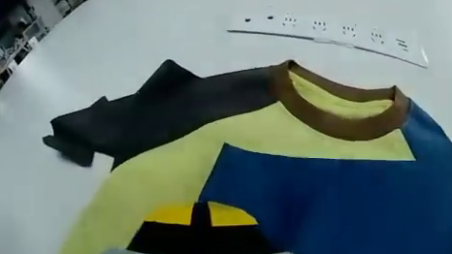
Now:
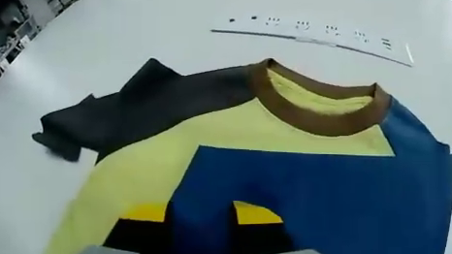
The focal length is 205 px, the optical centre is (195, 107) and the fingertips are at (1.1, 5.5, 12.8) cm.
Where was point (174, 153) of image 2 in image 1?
[196, 158]
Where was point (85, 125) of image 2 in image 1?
[99, 129]
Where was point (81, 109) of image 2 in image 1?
[94, 111]
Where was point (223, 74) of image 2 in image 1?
[244, 76]
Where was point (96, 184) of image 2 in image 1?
[113, 189]
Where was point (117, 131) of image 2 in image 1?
[134, 135]
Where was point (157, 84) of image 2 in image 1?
[175, 87]
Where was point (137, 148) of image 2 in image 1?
[156, 153]
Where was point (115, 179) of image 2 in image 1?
[134, 186]
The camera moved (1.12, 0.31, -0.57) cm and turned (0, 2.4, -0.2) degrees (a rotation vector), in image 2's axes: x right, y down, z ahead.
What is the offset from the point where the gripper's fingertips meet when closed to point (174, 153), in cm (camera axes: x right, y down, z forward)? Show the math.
Same point in image 1: (196, 158)
Lens distortion: too large to triangulate
Estimated depth ≈ 16.7 cm
Right of the camera = (x − centre x) × depth ÷ focal length = (174 − 195) × 16.7 ÷ 205 = -1.7 cm
Down from the camera = (y − centre y) × depth ÷ focal length = (153 − 107) × 16.7 ÷ 205 = 3.7 cm
From the fingertips = (right, down, depth) − fingertips = (-1.7, 3.7, 16.7) − (1.1, 5.5, 12.8) = (-2.8, -1.8, 3.9) cm
Between the fingers? no
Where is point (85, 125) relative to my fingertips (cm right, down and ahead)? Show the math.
Same point in image 1: (99, 129)
Lens distortion: too large to triangulate
Estimated depth ≈ 22.3 cm
Right of the camera ≈ -13.4 cm
Down from the camera ≈ 2.1 cm
From the fingertips = (right, down, depth) − fingertips = (-13.4, 2.1, 22.3) − (1.1, 5.5, 12.8) = (-14.5, -3.4, 9.5) cm
Between the fingers? no
